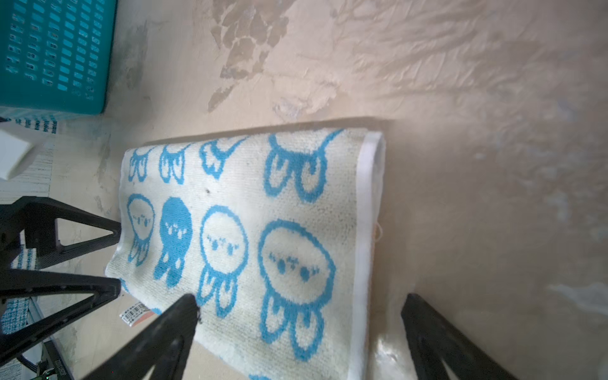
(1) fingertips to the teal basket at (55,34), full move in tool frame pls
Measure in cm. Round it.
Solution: Left by 30 cm, up by 13 cm, forward by 26 cm
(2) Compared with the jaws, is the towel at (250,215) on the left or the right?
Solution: Left
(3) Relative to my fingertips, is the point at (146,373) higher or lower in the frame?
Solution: Lower
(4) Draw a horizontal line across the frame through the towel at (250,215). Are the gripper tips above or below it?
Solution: Below
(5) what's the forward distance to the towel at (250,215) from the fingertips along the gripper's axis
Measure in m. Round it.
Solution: 0.05 m
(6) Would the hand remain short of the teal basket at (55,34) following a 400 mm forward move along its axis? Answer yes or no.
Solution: No
